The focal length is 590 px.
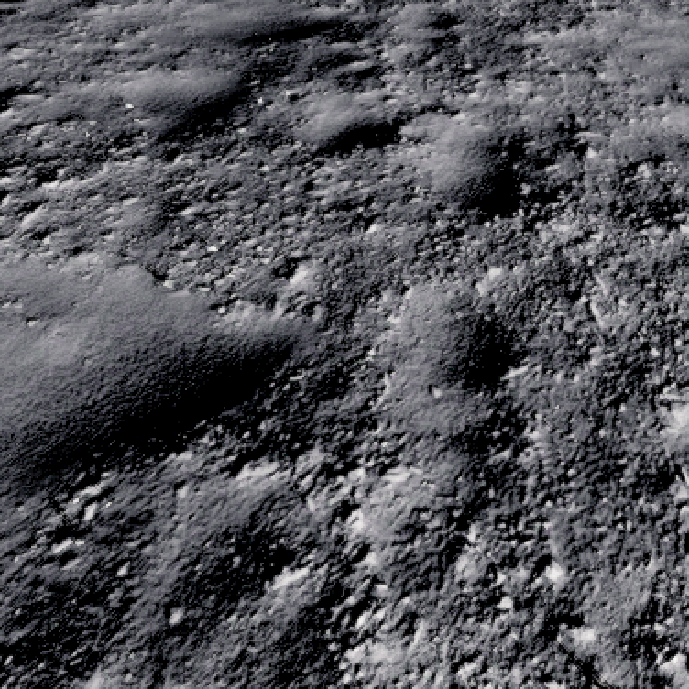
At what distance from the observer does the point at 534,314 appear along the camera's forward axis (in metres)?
2.94

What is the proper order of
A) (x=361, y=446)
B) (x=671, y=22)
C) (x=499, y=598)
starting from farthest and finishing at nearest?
(x=671, y=22), (x=361, y=446), (x=499, y=598)

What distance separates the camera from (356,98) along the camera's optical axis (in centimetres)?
435

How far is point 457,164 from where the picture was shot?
3801 millimetres

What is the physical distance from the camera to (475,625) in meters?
2.04

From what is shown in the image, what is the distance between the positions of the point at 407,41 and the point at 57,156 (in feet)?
10.5

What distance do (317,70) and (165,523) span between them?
3808mm

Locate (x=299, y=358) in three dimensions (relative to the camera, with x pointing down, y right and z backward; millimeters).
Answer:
(49, -208, -2711)

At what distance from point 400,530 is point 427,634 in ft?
1.14

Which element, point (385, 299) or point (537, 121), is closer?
point (385, 299)

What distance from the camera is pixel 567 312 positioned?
2960 millimetres

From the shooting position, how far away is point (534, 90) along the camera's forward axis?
4.53 m

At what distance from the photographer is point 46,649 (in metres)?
1.96

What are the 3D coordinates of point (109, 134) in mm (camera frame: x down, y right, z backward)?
(-1453, -1618, -3891)

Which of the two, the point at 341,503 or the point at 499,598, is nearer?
the point at 499,598

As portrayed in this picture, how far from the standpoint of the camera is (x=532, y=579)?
7.02 feet

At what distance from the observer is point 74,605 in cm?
204

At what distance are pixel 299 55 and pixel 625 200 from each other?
2.91 m

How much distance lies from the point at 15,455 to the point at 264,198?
6.29ft

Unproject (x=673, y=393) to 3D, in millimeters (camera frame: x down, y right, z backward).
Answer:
(202, 1472, -2669)

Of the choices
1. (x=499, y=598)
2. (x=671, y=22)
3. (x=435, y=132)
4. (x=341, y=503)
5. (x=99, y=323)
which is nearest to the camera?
(x=499, y=598)

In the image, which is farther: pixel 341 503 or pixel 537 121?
pixel 537 121

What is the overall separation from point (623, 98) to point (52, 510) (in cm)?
476
